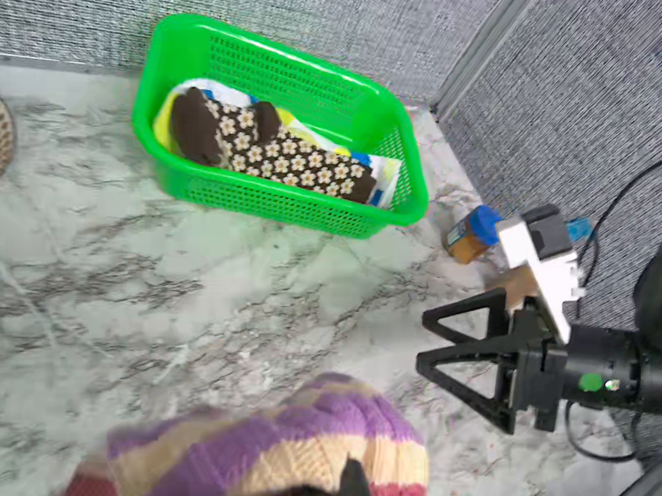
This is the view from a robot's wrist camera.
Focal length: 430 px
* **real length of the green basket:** 14.5 inches
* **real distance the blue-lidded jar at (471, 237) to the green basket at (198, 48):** 18.4 inches
